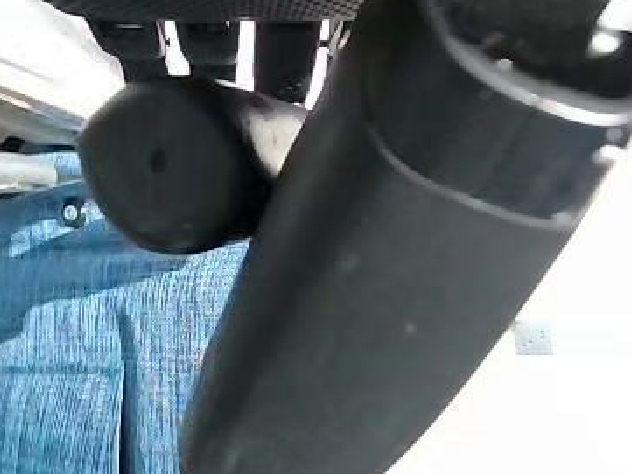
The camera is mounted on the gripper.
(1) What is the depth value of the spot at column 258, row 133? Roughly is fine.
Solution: Approximately 83 mm
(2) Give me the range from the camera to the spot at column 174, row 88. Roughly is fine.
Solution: Approximately 81 mm
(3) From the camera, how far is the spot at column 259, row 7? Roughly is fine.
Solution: Approximately 76 mm
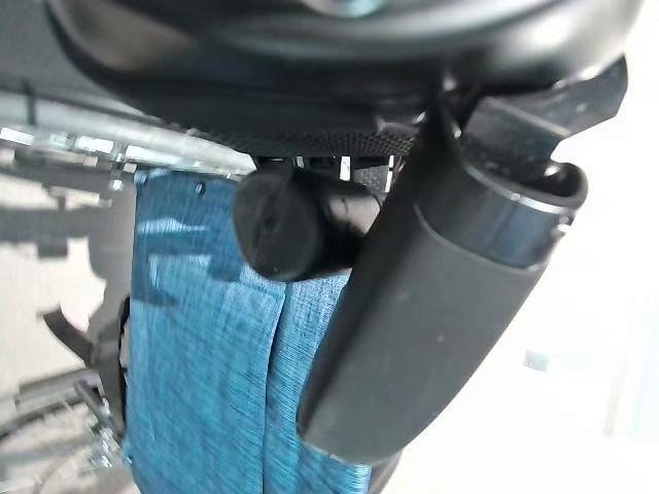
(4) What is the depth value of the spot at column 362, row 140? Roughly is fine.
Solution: Approximately 72 mm
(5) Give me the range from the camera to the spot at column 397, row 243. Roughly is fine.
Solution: Approximately 61 mm
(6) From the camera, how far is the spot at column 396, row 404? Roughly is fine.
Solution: Approximately 74 mm
